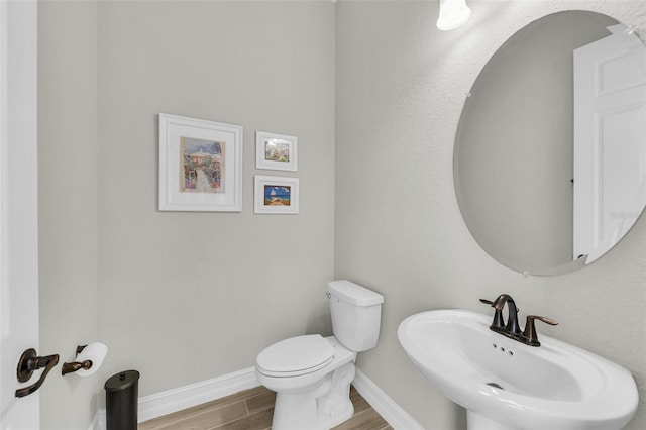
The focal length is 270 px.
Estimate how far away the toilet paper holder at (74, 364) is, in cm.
71.7
